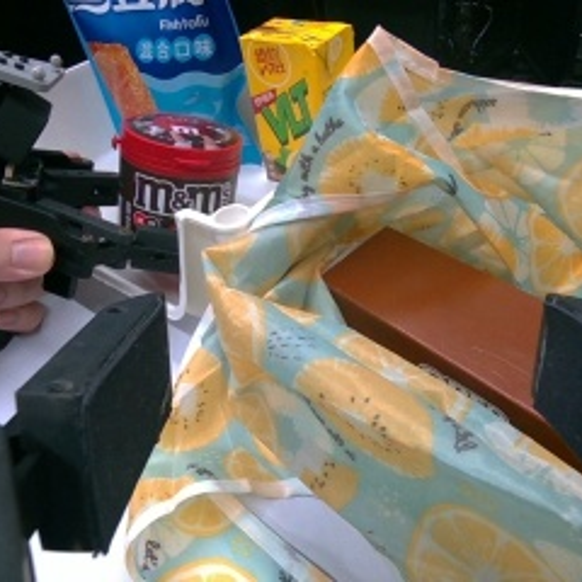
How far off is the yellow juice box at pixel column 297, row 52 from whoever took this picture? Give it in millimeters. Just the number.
320
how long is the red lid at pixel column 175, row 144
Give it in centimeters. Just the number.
6.3
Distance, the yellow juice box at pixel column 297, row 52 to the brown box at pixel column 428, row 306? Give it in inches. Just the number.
7.6
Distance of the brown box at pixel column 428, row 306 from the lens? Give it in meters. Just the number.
0.213
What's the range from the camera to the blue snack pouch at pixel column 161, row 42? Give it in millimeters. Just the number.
364
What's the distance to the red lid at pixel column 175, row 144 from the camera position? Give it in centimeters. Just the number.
26.8
